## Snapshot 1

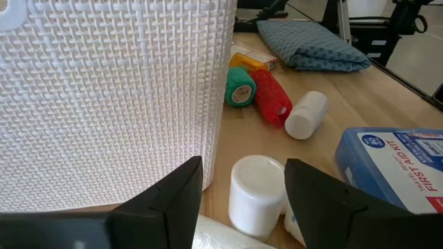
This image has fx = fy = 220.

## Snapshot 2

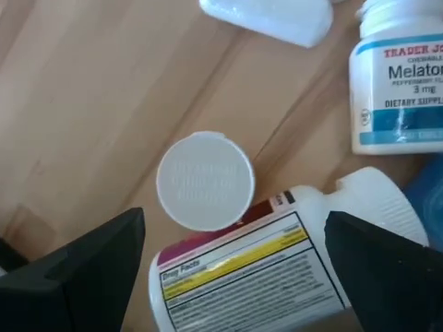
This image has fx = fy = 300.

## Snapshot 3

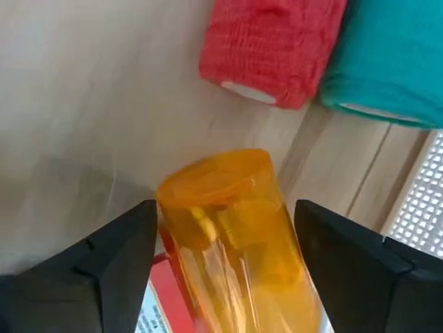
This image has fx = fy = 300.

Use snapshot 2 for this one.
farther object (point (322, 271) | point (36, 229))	Point (36, 229)
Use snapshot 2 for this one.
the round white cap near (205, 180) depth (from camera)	5.4 inches
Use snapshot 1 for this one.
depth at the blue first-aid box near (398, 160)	8.1 inches
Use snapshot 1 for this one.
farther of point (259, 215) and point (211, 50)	Point (259, 215)
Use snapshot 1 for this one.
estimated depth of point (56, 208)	7.4 inches
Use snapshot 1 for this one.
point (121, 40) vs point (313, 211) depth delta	1.5 inches
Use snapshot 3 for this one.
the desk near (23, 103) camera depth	3.6 inches
